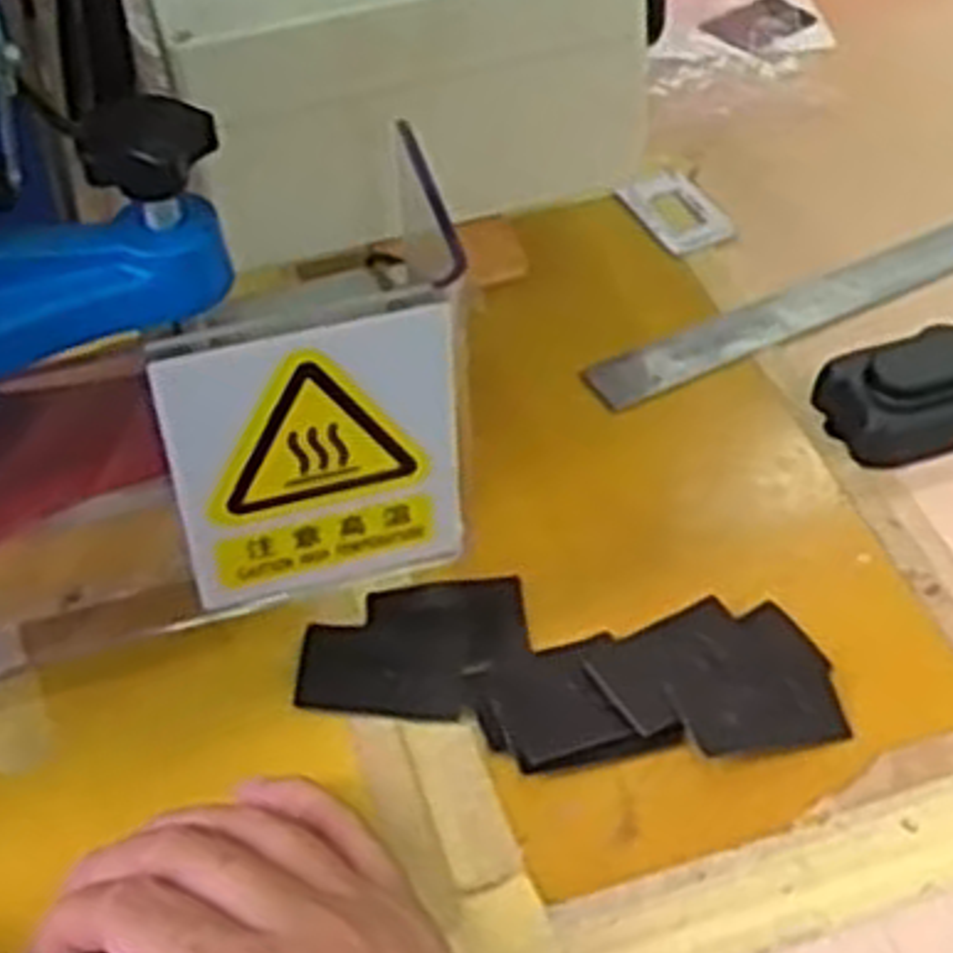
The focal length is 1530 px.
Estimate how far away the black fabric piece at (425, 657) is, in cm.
51.9
